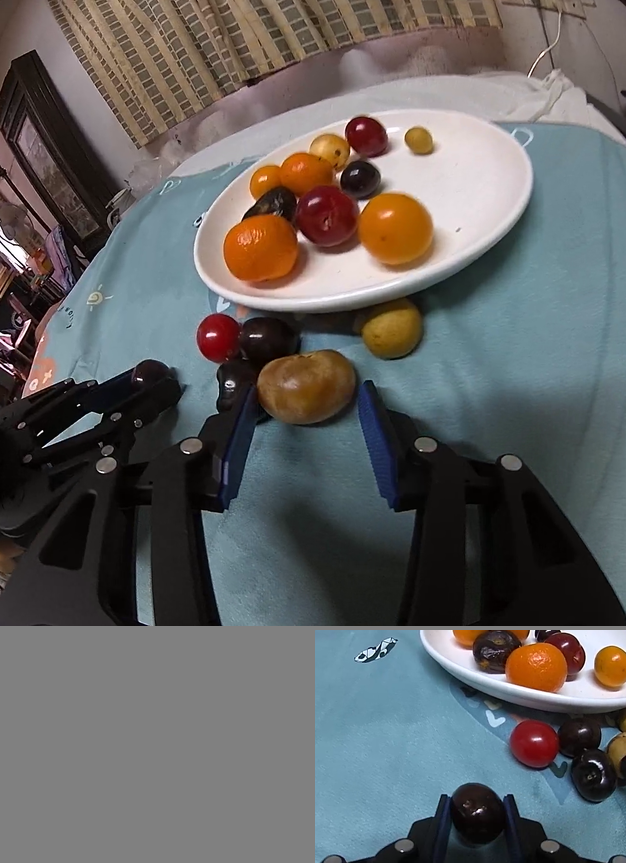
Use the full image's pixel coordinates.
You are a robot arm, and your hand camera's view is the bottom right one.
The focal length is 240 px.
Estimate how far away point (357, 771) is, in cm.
14.4
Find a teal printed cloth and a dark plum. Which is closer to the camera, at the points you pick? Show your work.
Teal printed cloth: pixel (339, 735), depth ≈ 16.4 cm
Dark plum: pixel (476, 818), depth ≈ 10.4 cm
Comparison: 10.4 < 16.4
Closer to the camera: dark plum
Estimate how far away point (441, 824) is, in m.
0.095
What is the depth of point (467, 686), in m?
0.192
